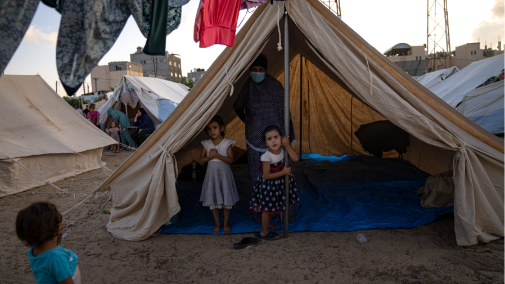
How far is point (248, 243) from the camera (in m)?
2.672
